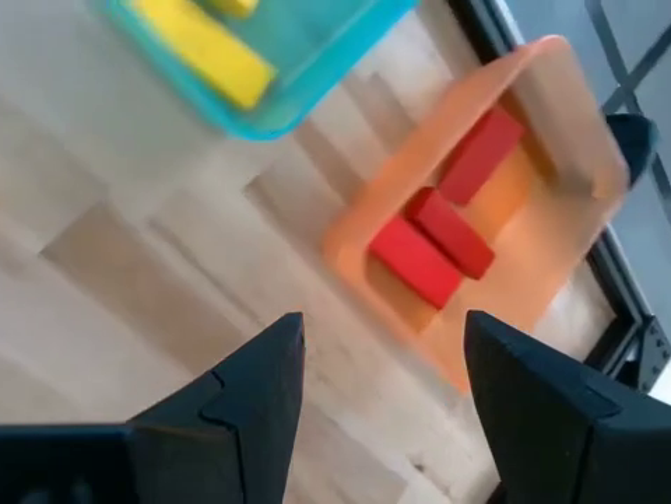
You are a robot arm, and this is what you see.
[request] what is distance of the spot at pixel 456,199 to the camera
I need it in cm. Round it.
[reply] 31 cm or so.
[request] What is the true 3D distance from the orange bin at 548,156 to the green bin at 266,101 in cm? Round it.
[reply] It's about 21 cm.
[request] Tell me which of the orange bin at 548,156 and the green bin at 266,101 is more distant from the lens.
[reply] That's the orange bin.
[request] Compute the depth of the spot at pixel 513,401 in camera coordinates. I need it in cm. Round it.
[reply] It's roughly 8 cm from the lens.
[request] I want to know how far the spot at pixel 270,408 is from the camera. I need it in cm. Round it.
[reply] About 7 cm.
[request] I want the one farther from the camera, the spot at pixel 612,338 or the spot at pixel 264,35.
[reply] The spot at pixel 612,338 is the farther one.
